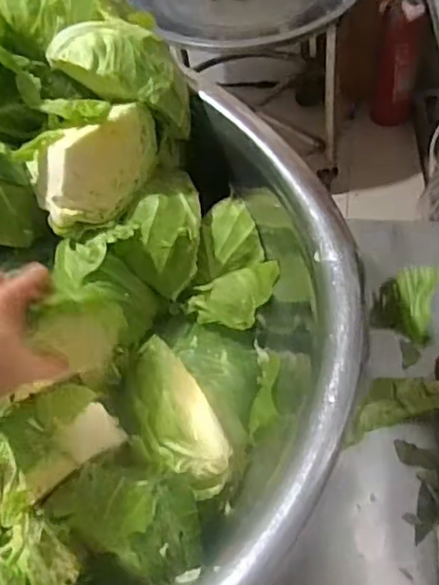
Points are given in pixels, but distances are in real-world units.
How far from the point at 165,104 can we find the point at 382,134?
5.541 feet

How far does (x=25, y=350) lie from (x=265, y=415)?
0.819 ft

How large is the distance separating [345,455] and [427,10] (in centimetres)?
166.9

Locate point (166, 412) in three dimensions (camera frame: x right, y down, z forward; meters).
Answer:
(-0.045, 0.103, 0.542)

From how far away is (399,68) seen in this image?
197.7cm

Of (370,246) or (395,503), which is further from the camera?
(370,246)

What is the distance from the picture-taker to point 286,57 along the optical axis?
2.111 m

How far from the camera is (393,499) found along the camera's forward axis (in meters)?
0.596

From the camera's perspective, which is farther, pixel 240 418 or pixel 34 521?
pixel 240 418

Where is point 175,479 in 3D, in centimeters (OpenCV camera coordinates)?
(-3.5, 14.9, 50.6)

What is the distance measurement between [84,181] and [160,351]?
0.573ft

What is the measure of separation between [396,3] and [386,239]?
4.588 feet

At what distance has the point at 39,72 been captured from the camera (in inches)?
25.40

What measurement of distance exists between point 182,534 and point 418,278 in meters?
0.299

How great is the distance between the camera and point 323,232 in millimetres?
536

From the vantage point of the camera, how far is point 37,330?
49.2cm

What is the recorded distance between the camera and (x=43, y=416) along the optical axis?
514 millimetres

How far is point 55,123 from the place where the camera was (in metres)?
0.638

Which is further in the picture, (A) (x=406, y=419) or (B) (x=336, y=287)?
(A) (x=406, y=419)

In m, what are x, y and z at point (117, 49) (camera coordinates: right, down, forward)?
(-0.094, -0.224, 0.593)

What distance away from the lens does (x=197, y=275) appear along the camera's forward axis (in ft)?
2.141

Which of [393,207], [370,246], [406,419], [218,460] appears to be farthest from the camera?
[393,207]

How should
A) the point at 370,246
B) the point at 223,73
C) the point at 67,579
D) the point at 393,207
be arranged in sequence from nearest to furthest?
1. the point at 67,579
2. the point at 370,246
3. the point at 393,207
4. the point at 223,73
